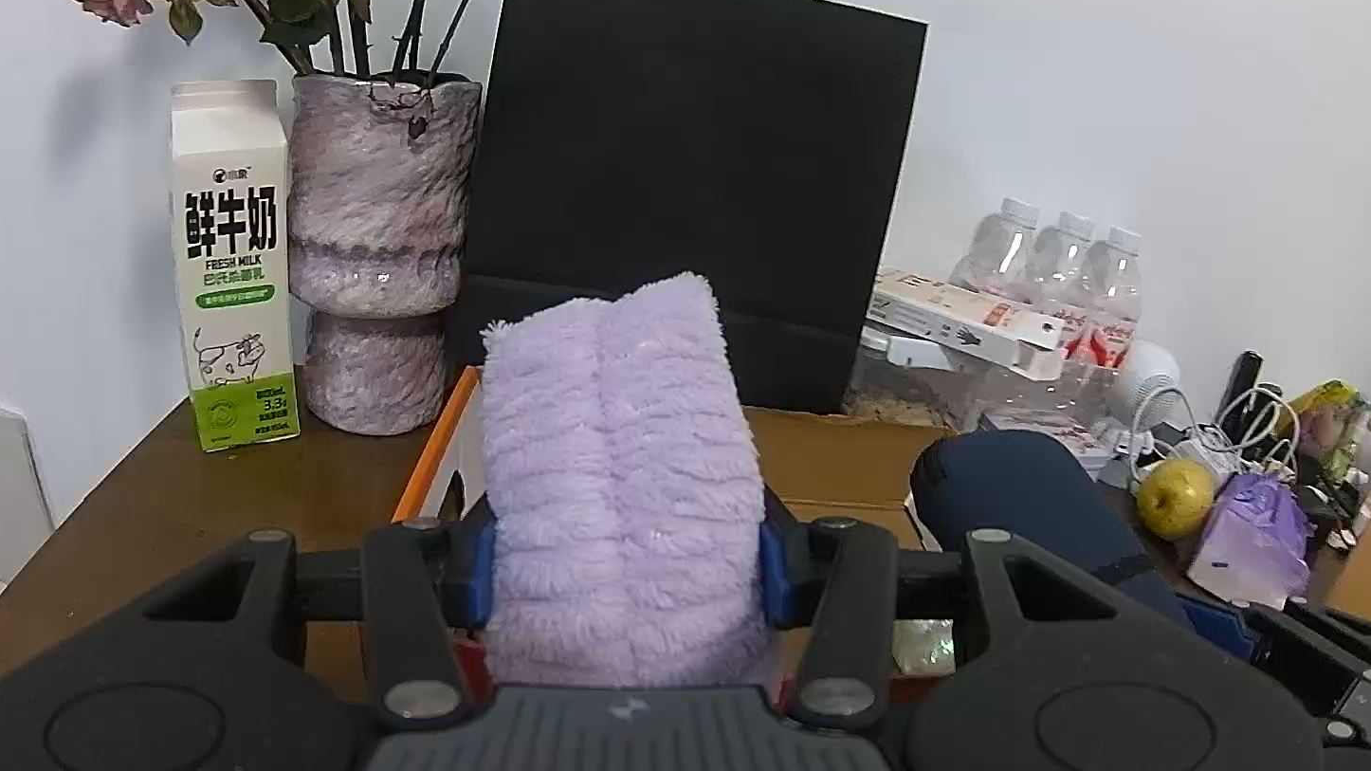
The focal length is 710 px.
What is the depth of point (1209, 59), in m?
0.47
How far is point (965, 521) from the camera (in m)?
0.17
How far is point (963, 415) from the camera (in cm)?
48.1
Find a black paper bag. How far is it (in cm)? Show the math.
Pixel: (669, 124)
Opposite edges: (478, 151), (887, 222)
Size in pixels = sqrt((887 - 478)**2 + (222 - 151)**2) = 415 px
Actual size ~ 25.1 cm
Depth = focal length * actual size / size in pixels = 710 * 25.1 / 415 = 42.9 cm
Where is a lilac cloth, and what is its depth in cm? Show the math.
Pixel: (622, 471)
Opposite edges: (487, 487), (760, 477)
Size in pixels = sqrt((760 - 487)**2 + (487 - 477)**2) = 273 px
Actual size ~ 4.8 cm
Depth = focal length * actual size / size in pixels = 710 * 4.8 / 273 = 12.5 cm
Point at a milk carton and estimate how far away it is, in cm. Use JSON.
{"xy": [227, 133], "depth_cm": 35.8}
